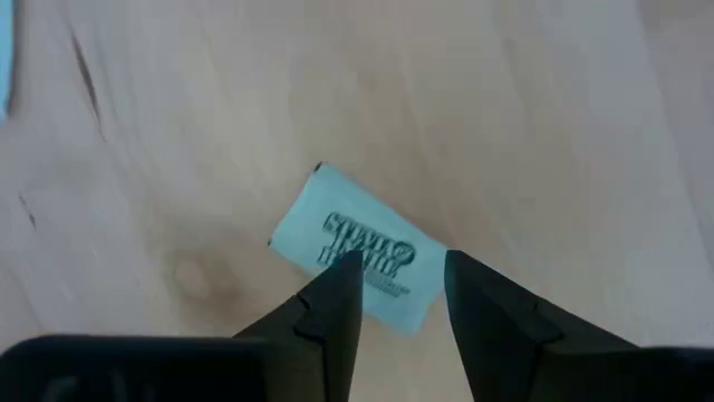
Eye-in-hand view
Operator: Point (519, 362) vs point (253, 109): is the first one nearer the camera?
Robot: Yep
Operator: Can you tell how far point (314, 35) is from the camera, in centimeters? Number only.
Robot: 12.9
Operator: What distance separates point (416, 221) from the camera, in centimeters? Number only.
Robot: 13.5
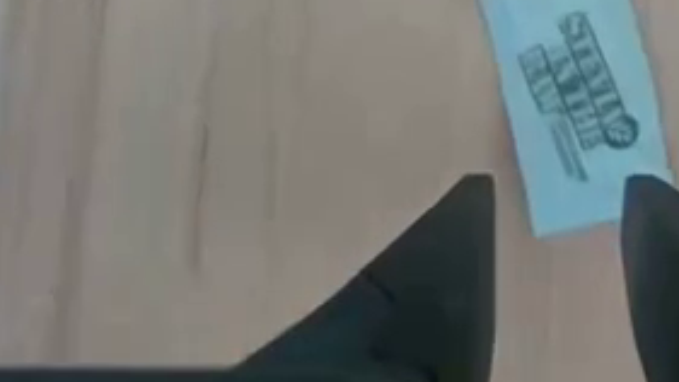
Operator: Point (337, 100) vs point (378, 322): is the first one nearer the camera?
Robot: Nope
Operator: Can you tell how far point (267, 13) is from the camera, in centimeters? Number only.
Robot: 17.7
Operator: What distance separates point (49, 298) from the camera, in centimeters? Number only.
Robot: 19.4
